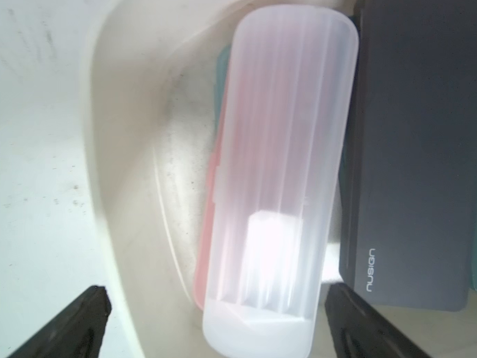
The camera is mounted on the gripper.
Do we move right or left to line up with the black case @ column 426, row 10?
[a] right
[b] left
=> [a] right
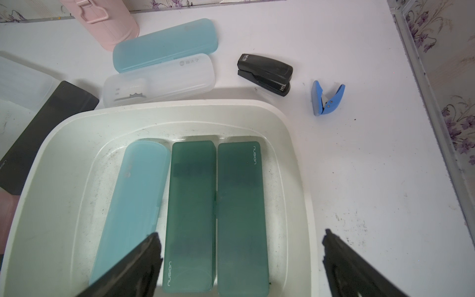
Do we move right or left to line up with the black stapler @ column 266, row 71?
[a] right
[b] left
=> [a] right
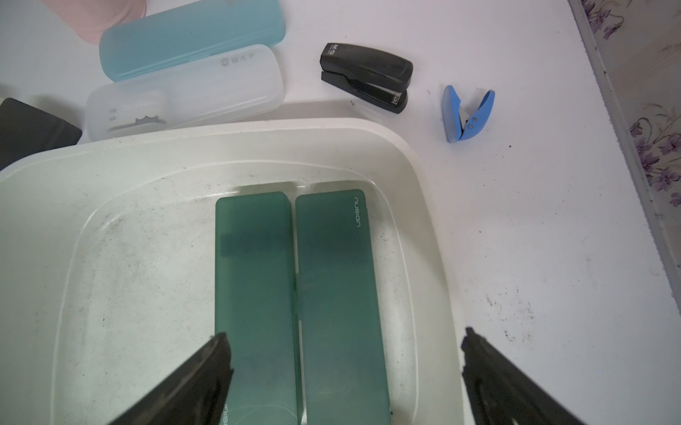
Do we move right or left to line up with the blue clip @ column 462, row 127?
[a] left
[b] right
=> [b] right
